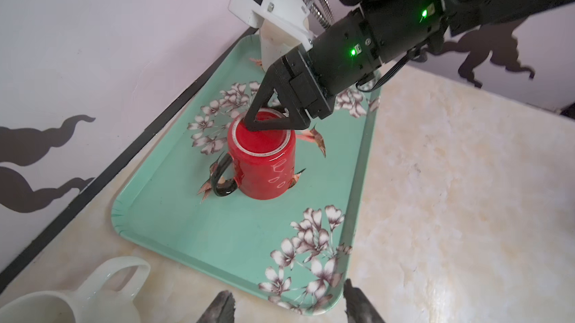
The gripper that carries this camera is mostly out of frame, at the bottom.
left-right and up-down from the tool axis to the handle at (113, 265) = left by 160 mm, down by 77 mm
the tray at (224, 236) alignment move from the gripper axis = left by 80 mm, down by 111 mm
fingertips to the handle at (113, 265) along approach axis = 94 mm
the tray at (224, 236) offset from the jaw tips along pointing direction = 170 mm
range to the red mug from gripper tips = 179 mm
